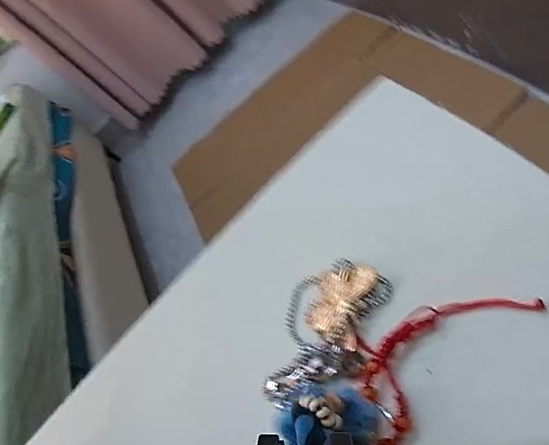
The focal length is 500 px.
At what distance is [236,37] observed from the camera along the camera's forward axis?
1.649 meters

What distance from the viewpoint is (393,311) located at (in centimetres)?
21.3

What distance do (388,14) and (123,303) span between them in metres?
0.891

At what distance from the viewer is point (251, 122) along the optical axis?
1267 mm

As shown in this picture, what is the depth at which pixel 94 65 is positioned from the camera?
1.456 metres

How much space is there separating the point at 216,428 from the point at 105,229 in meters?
0.877

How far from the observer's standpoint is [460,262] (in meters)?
0.205

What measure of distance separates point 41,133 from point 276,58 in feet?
2.194

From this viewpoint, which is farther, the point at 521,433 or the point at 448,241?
the point at 448,241

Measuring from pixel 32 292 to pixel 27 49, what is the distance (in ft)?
3.344

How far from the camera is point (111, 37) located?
4.704 feet

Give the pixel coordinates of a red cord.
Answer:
[420,326]

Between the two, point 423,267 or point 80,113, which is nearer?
point 423,267

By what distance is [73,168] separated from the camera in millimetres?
1168

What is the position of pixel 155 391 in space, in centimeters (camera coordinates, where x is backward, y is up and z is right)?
(-28.2, -9.9, -7.2)

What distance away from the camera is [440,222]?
0.223m

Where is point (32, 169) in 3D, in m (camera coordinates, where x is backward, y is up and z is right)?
(-0.960, 0.129, -0.502)

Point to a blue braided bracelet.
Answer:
(304, 440)

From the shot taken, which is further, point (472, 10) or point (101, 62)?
point (101, 62)
